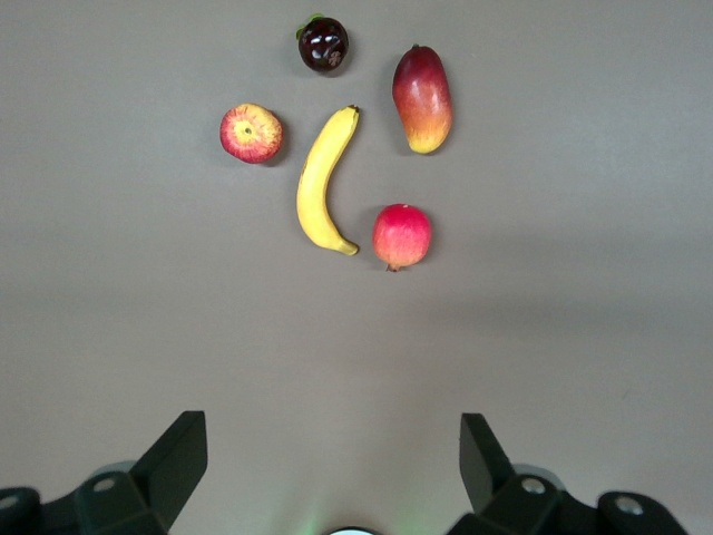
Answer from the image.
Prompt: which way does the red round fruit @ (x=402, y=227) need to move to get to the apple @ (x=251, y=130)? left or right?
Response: Left

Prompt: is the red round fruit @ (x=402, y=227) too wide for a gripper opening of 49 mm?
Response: Yes

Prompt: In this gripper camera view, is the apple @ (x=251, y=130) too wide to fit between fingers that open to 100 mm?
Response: No

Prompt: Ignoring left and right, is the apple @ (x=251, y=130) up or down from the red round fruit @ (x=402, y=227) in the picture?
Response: Up

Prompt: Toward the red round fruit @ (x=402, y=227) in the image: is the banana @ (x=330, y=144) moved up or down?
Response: Down

